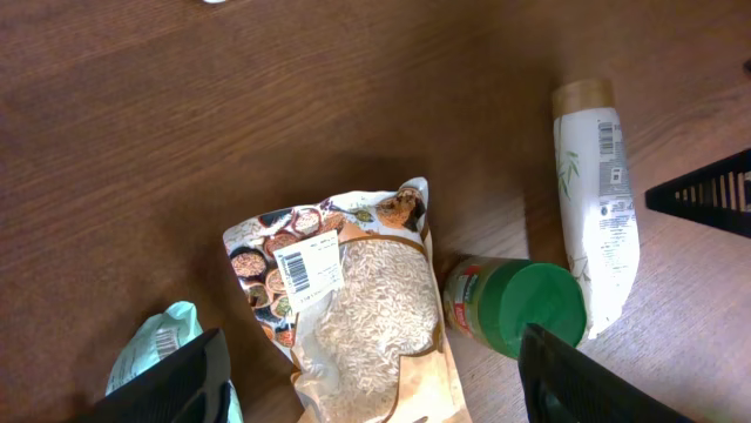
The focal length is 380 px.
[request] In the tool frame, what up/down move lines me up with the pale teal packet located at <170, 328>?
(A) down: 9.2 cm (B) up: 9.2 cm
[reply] A
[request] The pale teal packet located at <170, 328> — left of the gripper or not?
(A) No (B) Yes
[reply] B
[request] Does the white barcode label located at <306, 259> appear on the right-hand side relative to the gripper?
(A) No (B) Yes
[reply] A
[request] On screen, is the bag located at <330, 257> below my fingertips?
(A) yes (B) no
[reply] B
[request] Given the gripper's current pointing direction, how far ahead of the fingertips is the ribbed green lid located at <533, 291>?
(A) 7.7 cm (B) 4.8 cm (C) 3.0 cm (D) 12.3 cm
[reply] D
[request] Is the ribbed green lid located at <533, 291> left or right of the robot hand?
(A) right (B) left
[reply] A
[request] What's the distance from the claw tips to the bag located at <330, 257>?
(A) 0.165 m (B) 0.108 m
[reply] A
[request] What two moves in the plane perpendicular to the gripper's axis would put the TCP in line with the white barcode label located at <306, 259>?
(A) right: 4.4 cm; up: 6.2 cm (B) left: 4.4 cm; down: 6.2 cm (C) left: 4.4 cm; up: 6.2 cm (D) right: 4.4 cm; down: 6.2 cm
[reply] B
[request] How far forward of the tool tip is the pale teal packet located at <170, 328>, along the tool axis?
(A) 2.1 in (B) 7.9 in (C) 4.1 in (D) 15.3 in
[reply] C
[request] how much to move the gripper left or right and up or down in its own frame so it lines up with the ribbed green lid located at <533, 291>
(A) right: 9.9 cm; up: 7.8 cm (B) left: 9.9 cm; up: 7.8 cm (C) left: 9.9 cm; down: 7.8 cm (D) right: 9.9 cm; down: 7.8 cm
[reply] D
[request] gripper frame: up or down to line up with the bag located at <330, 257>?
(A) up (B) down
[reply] B
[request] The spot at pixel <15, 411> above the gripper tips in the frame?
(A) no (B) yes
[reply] A
